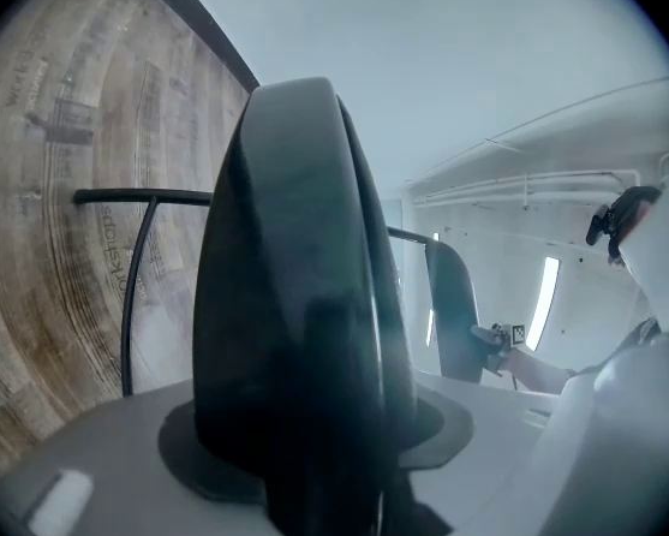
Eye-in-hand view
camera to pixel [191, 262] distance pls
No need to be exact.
41 cm

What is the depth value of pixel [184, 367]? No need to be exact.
32 cm

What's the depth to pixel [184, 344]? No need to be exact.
34 cm

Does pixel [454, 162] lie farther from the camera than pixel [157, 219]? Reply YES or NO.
YES

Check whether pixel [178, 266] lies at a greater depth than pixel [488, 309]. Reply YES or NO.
NO

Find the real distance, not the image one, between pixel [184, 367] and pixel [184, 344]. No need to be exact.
6 cm

